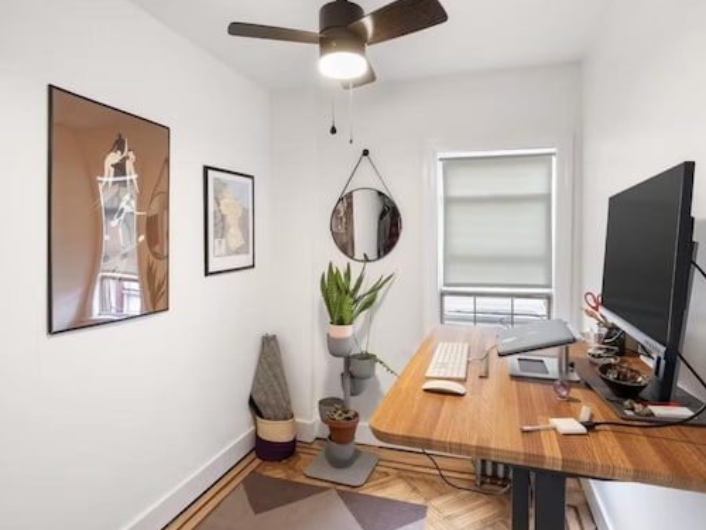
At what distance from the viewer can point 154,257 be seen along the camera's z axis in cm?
205

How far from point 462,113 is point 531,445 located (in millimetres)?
2281

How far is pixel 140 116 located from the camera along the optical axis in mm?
1949

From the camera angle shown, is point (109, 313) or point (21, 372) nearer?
point (21, 372)

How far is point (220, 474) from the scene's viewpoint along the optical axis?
2.50 metres

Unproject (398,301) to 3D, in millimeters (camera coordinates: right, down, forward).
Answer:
(328, 258, 2784)

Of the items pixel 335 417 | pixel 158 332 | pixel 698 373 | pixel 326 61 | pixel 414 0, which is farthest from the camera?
pixel 335 417

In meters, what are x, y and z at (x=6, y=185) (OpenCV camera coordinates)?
(-1.19, -0.27, 1.44)

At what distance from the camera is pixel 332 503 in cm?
219

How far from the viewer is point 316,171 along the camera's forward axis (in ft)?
9.67

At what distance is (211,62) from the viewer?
242 centimetres

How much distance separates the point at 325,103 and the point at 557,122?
5.13 feet

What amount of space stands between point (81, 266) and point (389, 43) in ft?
6.17

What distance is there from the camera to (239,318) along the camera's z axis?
272cm

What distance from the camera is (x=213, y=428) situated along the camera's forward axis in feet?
8.14

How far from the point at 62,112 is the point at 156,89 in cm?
55

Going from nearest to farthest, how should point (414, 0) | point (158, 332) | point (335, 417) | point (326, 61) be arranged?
1. point (414, 0)
2. point (326, 61)
3. point (158, 332)
4. point (335, 417)

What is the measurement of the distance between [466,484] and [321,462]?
0.92 metres

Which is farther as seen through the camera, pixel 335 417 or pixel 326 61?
pixel 335 417

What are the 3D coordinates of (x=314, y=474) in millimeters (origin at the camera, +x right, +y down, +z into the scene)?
(-233, 1288, 2469)

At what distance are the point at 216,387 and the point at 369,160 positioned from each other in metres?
1.81

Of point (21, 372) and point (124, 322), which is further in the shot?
point (124, 322)

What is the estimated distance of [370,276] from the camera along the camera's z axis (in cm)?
284
